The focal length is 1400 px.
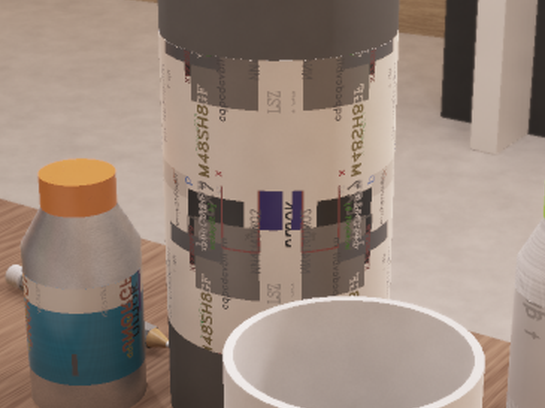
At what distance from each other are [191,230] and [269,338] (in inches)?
2.81

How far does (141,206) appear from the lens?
247.4 cm

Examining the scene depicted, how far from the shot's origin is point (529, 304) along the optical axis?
0.52 m

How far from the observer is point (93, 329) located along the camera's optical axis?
54.3 centimetres

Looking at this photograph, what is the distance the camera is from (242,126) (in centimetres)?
48.6

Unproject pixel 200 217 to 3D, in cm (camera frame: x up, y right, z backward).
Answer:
(-0.5, -2.6, -50.8)

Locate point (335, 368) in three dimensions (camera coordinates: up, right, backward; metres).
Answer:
(-0.056, 0.021, -0.473)

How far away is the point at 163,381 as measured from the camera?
585 millimetres

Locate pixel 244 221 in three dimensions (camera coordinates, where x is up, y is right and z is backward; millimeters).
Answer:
(-6, -10, -499)

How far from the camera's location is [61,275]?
1.753ft

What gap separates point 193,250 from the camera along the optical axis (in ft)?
1.69

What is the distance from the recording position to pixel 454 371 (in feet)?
1.47

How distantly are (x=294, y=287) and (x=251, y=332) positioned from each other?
61 mm

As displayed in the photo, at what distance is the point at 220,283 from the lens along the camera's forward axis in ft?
1.68
